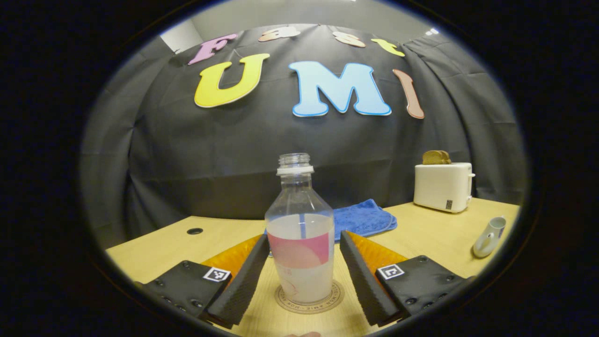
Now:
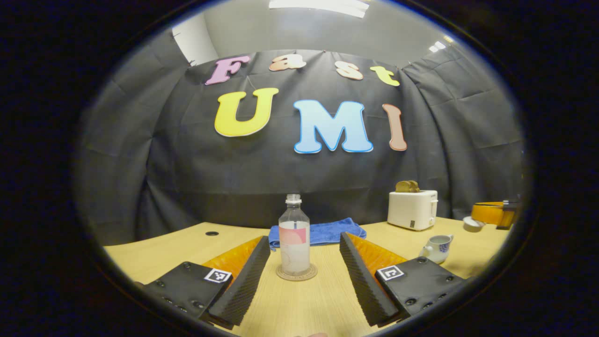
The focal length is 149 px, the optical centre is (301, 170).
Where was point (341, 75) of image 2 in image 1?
[341, 42]
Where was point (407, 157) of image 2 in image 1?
[426, 126]
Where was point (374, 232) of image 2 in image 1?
[402, 217]
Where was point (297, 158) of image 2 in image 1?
[298, 124]
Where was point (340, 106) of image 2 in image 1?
[346, 67]
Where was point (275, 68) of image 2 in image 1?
[265, 38]
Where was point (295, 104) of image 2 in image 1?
[291, 65]
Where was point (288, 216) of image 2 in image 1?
[286, 204]
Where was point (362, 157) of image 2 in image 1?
[379, 122]
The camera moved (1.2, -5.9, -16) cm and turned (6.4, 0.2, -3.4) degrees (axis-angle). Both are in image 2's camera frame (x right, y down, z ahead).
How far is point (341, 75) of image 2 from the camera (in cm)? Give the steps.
In image 1: (341, 42)
Lens distortion: too large to triangulate
Depth ~ 74.4 cm
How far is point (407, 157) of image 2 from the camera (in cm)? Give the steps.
In image 1: (426, 126)
Lens distortion: too large to triangulate
Depth ~ 67.0 cm
